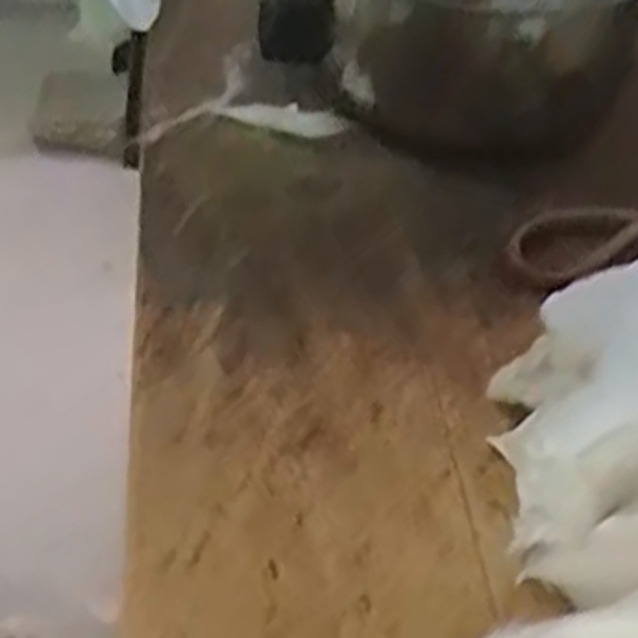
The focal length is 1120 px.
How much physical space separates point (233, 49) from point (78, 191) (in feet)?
3.821

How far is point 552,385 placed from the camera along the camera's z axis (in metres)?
0.556

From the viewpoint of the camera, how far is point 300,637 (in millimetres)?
469

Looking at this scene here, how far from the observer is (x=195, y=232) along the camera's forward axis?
652 millimetres

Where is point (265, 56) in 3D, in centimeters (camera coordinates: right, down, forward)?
(-3.7, -18.2, 76.8)

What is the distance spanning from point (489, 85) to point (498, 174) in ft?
0.187

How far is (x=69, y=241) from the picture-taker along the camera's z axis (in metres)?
1.942

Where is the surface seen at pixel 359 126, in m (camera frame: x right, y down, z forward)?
(0.027, -0.129, 0.752)

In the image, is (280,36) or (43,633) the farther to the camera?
(43,633)

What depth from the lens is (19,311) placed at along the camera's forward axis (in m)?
1.980

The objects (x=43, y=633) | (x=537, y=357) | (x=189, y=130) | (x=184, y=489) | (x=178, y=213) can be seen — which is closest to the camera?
(x=184, y=489)

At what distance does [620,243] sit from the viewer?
0.670 metres

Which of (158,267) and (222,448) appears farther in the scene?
(158,267)

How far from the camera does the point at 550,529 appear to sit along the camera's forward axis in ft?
1.612

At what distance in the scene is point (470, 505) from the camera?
525 millimetres

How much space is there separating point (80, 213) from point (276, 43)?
1234 mm

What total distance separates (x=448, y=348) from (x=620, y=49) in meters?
0.244

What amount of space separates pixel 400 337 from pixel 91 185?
142.0 centimetres

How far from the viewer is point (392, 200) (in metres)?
0.710

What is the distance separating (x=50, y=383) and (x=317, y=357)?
5.254ft

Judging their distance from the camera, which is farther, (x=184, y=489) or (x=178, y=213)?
(x=178, y=213)

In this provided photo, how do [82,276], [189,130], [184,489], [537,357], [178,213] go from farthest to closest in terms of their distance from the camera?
[82,276], [189,130], [178,213], [537,357], [184,489]

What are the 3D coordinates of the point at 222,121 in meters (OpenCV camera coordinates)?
(-0.064, -0.132, 0.739)
